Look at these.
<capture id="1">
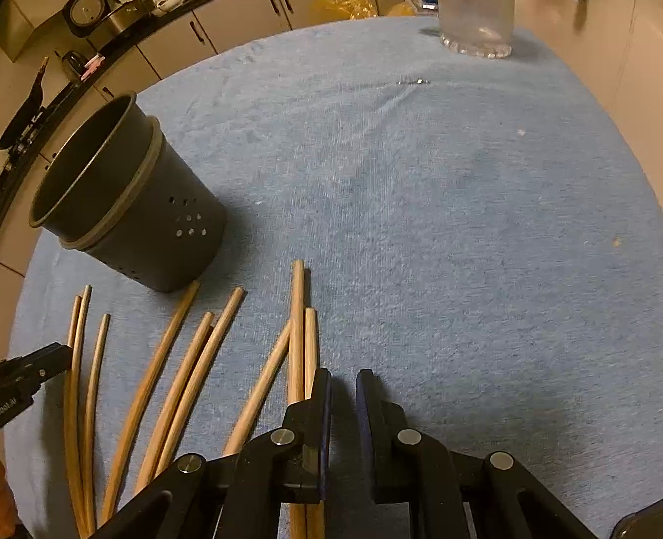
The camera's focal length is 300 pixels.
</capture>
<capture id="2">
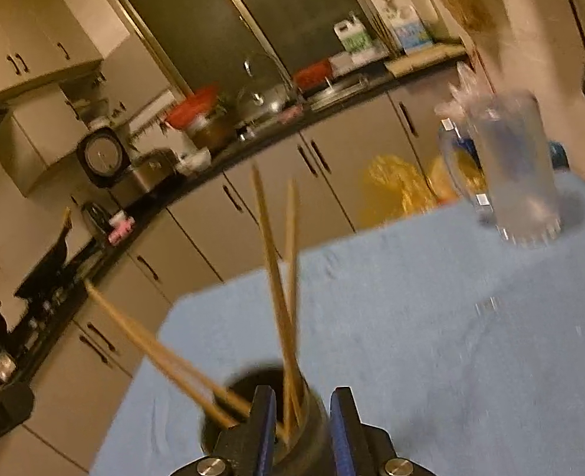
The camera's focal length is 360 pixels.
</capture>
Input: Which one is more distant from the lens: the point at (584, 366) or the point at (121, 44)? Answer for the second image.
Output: I'd go with the point at (121, 44).
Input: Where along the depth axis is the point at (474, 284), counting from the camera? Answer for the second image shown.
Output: It's 329 millimetres away.
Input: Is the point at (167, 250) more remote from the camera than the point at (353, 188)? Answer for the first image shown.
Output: no
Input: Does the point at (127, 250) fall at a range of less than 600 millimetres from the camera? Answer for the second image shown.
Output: no
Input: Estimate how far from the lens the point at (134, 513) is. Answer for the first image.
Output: Roughly 39 millimetres from the viewpoint.
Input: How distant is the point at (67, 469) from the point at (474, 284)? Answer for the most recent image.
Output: Looks like 1130 millimetres.
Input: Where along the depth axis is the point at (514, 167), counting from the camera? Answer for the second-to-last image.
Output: Around 151 millimetres.
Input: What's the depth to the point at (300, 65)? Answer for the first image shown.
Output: The camera is 254 millimetres from the point at (300, 65).
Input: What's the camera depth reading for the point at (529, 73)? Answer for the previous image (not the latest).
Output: Estimated at 191 millimetres.
